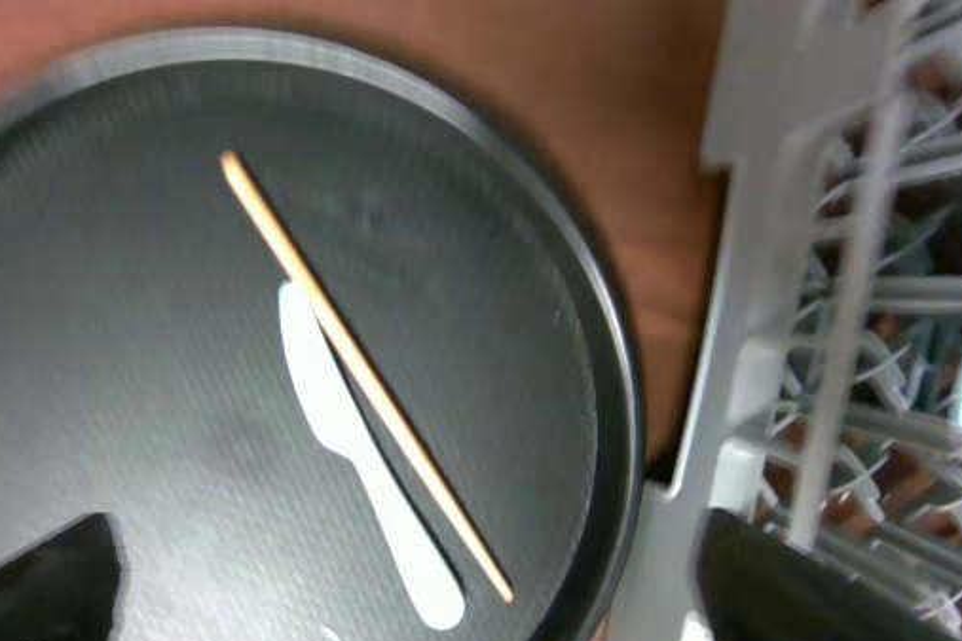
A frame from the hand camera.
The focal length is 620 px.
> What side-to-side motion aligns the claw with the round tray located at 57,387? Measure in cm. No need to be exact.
left 16 cm
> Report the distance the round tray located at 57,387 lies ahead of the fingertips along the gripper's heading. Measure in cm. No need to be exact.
17 cm
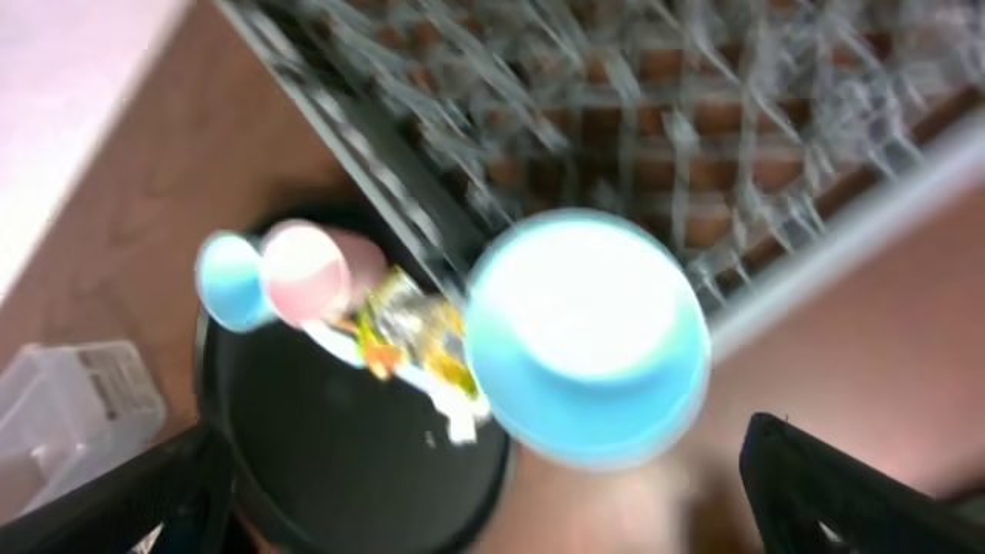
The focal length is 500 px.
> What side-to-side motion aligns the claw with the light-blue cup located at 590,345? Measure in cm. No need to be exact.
right 6 cm
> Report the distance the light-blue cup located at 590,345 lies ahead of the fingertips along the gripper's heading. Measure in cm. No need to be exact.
17 cm
